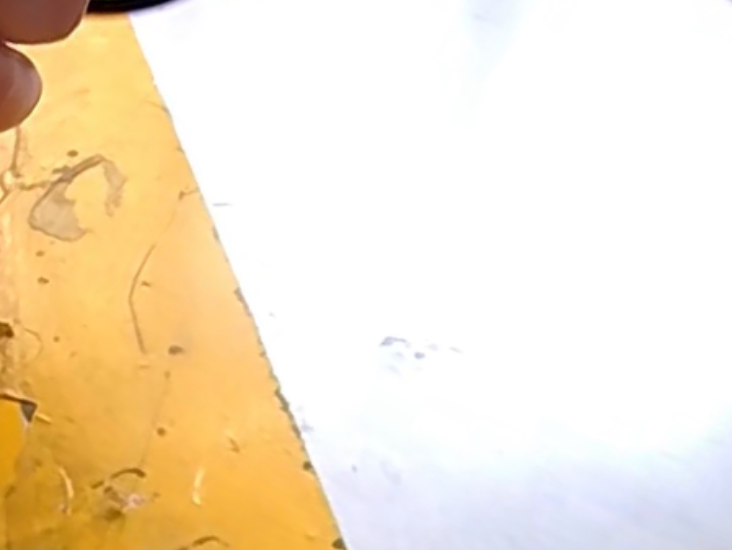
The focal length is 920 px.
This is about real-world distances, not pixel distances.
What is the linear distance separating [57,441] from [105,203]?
68mm

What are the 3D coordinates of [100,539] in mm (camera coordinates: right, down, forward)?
(-42, 41, 143)

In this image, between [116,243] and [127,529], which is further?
[116,243]

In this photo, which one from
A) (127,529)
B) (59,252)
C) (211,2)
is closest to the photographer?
(127,529)

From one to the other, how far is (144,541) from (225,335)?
0.154ft

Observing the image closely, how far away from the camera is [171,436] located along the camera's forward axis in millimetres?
159

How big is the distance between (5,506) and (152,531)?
0.024 meters

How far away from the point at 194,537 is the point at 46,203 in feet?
0.303

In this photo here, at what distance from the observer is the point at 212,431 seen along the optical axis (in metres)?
0.161

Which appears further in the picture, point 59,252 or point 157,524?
point 59,252

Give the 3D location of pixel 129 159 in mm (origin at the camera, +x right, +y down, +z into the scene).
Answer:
(-59, -28, 219)

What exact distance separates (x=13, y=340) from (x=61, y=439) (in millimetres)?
26

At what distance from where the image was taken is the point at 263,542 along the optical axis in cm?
14.8

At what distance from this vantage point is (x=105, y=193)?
0.207 metres

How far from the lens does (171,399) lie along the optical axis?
0.166 m

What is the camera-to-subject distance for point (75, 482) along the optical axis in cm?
14.9

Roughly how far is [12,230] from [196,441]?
2.72 inches

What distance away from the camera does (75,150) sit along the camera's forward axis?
0.219 metres

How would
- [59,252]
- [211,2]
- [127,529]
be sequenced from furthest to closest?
1. [211,2]
2. [59,252]
3. [127,529]

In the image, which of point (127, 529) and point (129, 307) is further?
point (129, 307)

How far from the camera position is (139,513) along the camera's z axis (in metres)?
0.147

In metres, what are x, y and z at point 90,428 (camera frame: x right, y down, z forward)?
(-0.049, 0.027, 0.158)

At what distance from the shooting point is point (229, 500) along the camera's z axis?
15.2 cm
